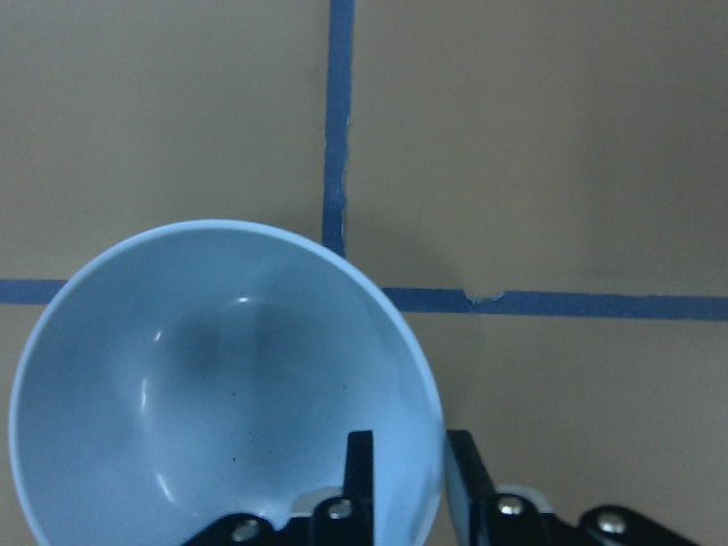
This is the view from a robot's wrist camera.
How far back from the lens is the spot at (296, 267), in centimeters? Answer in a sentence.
Looking through the camera, the spot at (296, 267) is about 19.1 cm away.
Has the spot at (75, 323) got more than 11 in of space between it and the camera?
no
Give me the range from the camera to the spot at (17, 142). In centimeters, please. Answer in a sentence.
Relative to the camera, the spot at (17, 142) sits at a depth of 21.3 cm.
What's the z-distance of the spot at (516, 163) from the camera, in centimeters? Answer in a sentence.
The spot at (516, 163) has a depth from the camera of 21.4 cm.
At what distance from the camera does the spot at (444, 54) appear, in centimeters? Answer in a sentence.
The range from the camera to the spot at (444, 54) is 21.2 cm.
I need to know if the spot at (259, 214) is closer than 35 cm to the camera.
yes
